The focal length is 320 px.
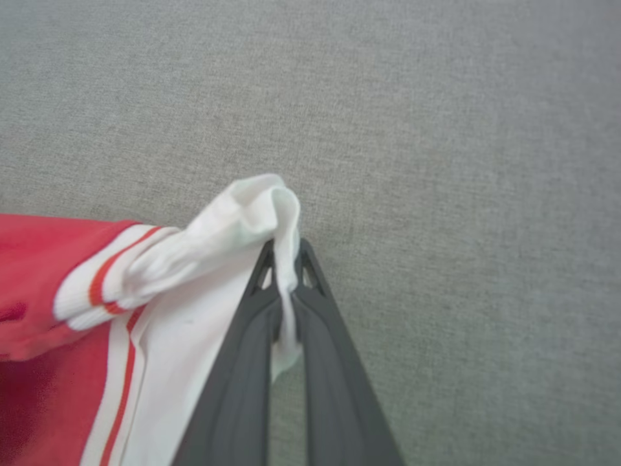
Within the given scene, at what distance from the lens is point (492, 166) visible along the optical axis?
0.540ft

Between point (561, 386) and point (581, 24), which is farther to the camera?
point (581, 24)

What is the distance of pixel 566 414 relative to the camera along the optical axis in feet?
0.417

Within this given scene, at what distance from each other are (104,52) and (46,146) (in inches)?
3.31

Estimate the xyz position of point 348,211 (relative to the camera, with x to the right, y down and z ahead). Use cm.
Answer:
(1.9, -1.1, 15.7)

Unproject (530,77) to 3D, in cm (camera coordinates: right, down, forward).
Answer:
(12.7, -9.0, 18.7)

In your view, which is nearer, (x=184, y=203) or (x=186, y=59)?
(x=184, y=203)

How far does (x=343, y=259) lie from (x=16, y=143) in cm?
22.1

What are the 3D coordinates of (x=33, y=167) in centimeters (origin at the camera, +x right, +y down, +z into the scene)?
(-17.0, -4.0, 17.6)

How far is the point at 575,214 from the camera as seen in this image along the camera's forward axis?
0.155 metres

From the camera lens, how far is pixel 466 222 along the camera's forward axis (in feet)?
0.505

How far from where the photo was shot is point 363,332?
0.138 meters

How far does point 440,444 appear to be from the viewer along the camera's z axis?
0.409 feet

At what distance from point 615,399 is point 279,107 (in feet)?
0.672

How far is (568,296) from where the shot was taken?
0.142 meters

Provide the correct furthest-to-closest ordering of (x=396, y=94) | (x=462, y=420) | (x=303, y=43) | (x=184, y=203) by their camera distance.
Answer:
(x=303, y=43), (x=396, y=94), (x=184, y=203), (x=462, y=420)

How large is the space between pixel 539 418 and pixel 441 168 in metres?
0.114

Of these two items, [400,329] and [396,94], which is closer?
[400,329]

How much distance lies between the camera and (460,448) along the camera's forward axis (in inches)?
4.88

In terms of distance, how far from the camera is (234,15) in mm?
221

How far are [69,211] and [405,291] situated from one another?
18.0 centimetres

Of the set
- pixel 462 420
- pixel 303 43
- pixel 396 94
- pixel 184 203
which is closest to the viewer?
pixel 462 420

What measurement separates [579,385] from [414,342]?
6.7 cm
